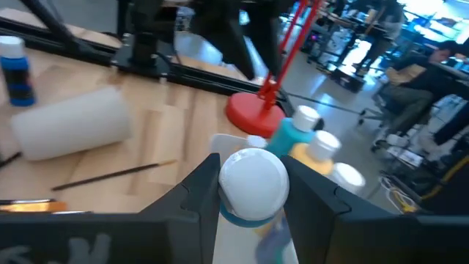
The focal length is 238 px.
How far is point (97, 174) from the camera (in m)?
0.318
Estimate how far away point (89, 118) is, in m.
0.304
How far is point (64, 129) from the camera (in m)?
0.290
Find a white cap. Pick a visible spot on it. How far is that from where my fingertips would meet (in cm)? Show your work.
Where the fingertips would meet: pixel (255, 174), depth ≈ 10.9 cm
White cap: pixel (253, 180), depth ≈ 8.7 cm
Forward = object depth - fingertip depth = 8.7 - 10.9 = -2.2 cm
Right of the fingertips ≈ -0.3 cm
Down from the fingertips ≈ -0.1 cm
Total distance = sqrt(forward^2 + right^2 + down^2) = sqrt((-2.2)^2 + (-0.3)^2 + (-0.1)^2) = 2.2 cm
